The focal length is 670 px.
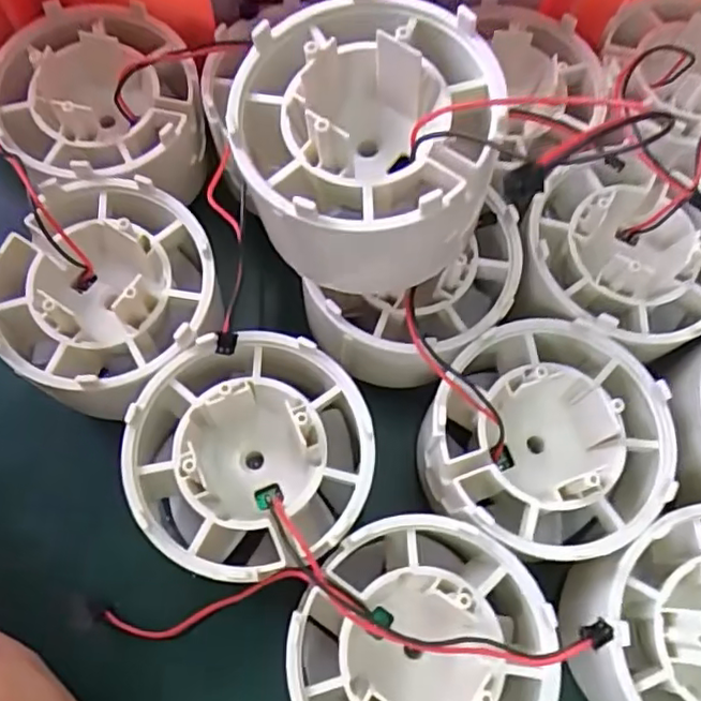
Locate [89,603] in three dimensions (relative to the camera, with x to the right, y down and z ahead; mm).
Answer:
(-63, 61, 160)

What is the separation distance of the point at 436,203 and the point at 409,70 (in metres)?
0.030

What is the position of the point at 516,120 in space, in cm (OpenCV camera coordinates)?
(4.0, -5.6, 16.3)

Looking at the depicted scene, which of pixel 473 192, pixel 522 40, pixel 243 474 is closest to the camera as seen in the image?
pixel 473 192

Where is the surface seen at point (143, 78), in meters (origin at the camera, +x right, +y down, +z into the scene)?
(-0.055, -0.073, 0.178)

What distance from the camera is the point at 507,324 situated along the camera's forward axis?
0.151m

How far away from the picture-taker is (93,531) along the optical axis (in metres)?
0.165

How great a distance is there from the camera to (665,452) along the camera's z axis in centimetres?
14.7

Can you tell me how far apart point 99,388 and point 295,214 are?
5.9 centimetres

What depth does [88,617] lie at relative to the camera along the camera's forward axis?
160 millimetres

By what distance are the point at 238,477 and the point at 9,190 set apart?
0.410 feet

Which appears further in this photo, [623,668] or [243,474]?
[243,474]

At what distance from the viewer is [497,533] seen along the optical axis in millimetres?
135

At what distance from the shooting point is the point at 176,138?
16.6 cm

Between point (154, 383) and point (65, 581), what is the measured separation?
6.0 centimetres

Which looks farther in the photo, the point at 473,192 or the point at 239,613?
the point at 239,613

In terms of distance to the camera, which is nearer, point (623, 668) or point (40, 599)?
point (623, 668)

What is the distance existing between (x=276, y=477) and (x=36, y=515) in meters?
0.065

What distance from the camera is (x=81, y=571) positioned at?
0.162 metres

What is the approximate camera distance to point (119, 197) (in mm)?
159

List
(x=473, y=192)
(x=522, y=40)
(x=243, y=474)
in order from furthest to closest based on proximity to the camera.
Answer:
(x=522, y=40), (x=243, y=474), (x=473, y=192)

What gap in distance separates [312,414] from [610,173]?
92 mm

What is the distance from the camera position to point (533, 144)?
0.572ft
